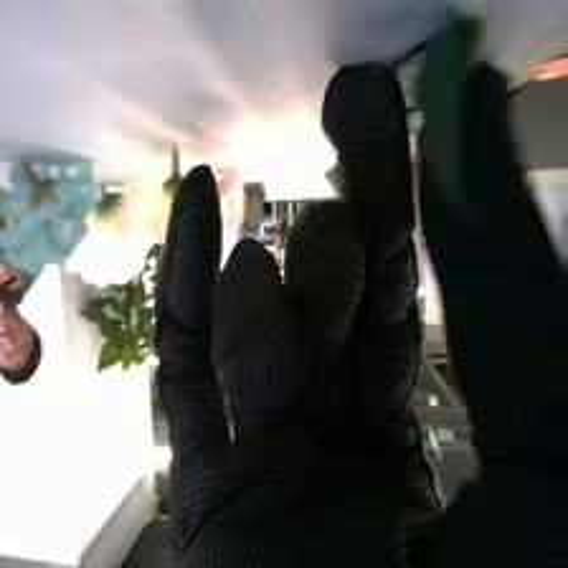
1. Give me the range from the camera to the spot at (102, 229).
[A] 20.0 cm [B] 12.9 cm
[A] 20.0 cm
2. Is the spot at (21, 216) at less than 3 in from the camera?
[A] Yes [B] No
[B] No
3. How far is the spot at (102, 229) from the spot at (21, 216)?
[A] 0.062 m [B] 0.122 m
[A] 0.062 m
